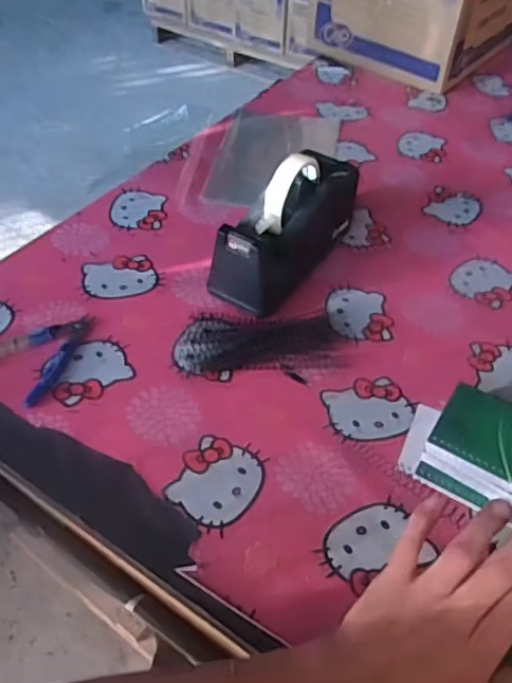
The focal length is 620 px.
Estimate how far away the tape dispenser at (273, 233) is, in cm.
68.2
